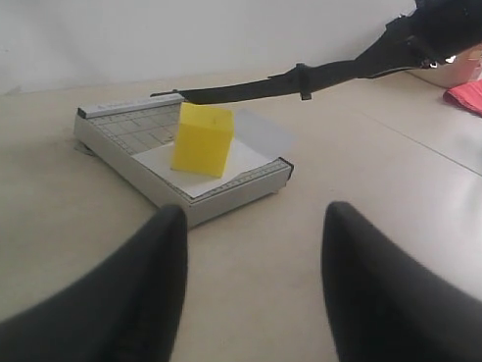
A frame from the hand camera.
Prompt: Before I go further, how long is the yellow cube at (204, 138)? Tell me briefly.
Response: I'd put the yellow cube at (204, 138) at 8.1 cm.

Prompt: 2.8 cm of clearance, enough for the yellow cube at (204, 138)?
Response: No.

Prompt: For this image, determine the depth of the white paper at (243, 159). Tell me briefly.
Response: 59.7 cm.

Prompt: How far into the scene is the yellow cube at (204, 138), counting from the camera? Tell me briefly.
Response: Maybe 52.1 cm.

